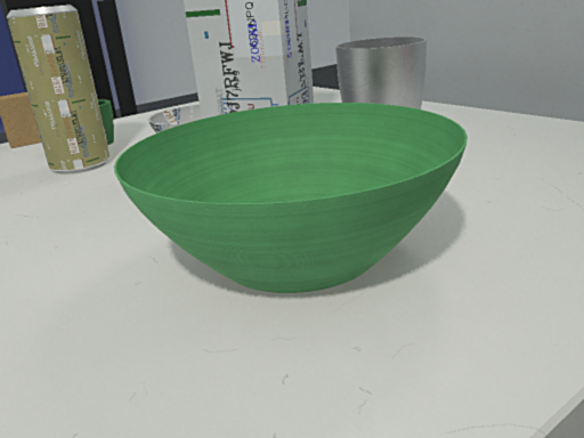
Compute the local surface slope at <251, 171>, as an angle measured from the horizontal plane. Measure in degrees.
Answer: 53
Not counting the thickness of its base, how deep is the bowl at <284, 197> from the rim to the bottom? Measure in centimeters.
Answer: 5.7
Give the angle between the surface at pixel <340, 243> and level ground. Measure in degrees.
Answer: 58
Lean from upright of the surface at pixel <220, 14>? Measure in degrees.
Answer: 0
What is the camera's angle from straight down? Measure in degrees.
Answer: 67
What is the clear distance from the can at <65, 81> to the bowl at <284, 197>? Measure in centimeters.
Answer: 17.2
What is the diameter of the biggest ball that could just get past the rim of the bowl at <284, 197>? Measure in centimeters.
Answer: 16.8
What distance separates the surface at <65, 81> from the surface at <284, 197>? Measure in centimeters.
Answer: 22.7
